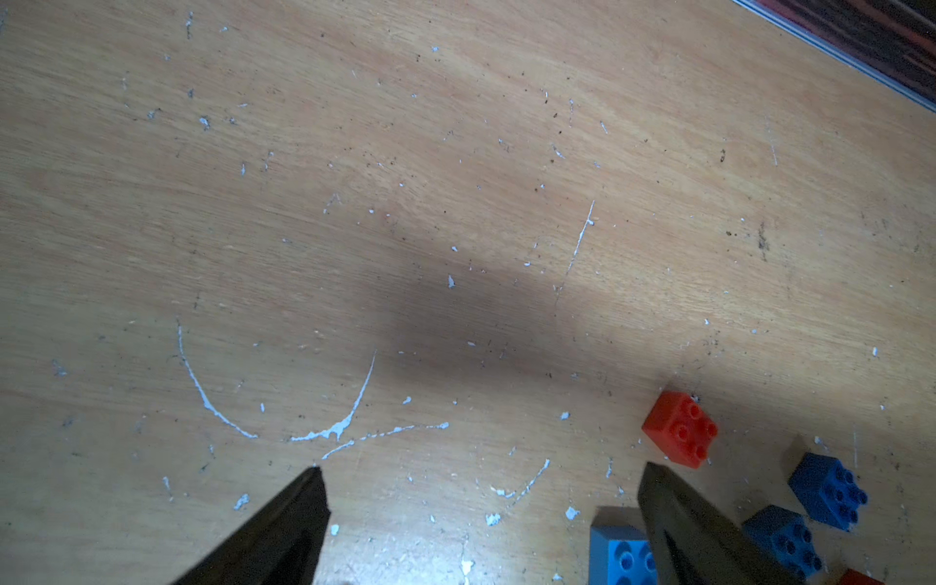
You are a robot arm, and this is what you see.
The forward distance from the fingertips along the approach axis to the dark blue square brick seen at <824, 484> is 8.4cm.
For the fingers to point right at the dark blue square brick seen at <824, 484>, the wrist-cam view says move down.
The lateral shift required before the jaws line up with the dark blue square brick seen at <824, 484> is 24.0cm right.
